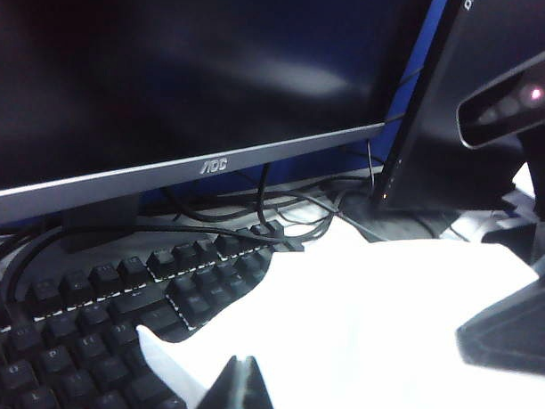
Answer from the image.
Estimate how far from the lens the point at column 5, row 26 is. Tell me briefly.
It's about 5.7 inches away.
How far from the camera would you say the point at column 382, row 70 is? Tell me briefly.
Approximately 16.0 inches.
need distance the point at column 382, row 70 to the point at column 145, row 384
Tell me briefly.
Around 13.6 inches, point to point.
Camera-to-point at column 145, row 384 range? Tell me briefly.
About 9.0 inches.
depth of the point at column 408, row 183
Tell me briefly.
Close to 20.3 inches.
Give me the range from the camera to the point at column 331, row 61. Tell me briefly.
The depth is 12.7 inches.
